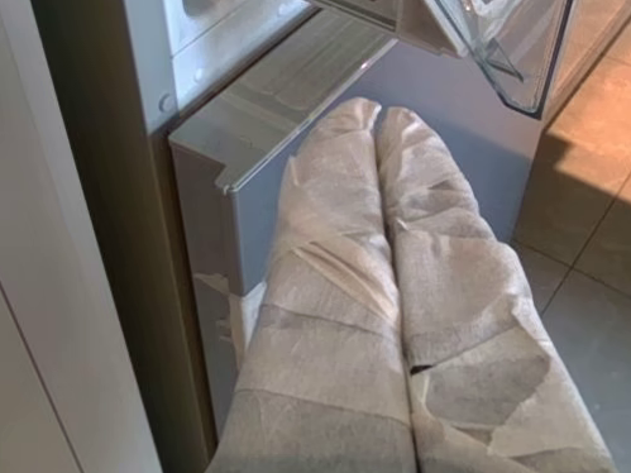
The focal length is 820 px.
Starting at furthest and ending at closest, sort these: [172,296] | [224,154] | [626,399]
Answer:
1. [626,399]
2. [172,296]
3. [224,154]

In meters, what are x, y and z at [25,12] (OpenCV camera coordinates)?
(-0.137, -0.106, 0.380)

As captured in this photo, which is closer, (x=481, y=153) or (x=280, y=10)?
(x=280, y=10)

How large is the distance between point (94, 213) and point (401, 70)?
231mm

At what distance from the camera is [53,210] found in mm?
464

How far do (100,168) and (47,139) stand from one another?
74 millimetres

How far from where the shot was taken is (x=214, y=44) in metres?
0.490

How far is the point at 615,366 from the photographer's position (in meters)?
1.306

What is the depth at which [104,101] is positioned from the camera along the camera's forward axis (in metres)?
0.462

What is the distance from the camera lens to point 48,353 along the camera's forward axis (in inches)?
20.85

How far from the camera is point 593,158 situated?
1593 mm

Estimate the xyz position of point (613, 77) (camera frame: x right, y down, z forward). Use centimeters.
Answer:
(63.1, -33.9, 174.7)

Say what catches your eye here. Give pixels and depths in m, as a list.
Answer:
- drawer (559, 3): 0.367 m

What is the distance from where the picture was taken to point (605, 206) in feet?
4.977

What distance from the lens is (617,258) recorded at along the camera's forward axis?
1440 millimetres

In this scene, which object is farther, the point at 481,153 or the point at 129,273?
the point at 481,153

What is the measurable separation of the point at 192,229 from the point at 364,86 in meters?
0.144

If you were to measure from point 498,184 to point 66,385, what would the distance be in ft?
2.013
